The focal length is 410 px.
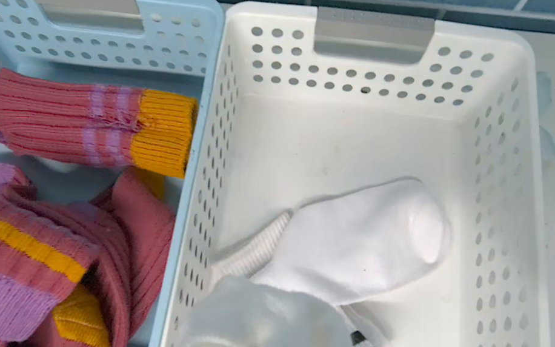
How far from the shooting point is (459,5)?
0.40 m

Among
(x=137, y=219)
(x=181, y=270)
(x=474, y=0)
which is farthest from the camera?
(x=474, y=0)

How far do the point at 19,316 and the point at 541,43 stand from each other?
0.48 m

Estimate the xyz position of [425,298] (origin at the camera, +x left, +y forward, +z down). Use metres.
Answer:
(-0.112, 0.311, 0.090)

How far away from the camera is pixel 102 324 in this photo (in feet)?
0.83

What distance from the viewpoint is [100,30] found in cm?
33.3

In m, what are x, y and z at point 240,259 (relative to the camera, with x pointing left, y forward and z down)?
(0.028, 0.307, 0.062)

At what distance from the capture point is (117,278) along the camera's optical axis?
260 millimetres

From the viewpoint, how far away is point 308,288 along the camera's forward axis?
29.3cm

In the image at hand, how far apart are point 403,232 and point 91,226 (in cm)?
23.2

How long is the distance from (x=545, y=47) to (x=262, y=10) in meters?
0.28

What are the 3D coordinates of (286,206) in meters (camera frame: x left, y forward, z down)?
(-0.007, 0.334, 0.027)

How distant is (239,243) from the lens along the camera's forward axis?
31.9 centimetres

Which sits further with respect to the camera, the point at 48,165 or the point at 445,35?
the point at 48,165

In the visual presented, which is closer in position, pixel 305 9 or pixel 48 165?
pixel 305 9

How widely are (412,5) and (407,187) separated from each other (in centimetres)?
16.5

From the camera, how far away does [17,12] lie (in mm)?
322

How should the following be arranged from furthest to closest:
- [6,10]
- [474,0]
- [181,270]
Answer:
[474,0] → [6,10] → [181,270]

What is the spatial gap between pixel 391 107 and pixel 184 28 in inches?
7.09

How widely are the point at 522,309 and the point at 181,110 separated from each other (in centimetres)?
25.0

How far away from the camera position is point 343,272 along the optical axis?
1.007 feet

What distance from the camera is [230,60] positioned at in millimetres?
313

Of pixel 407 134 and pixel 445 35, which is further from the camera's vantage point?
pixel 407 134
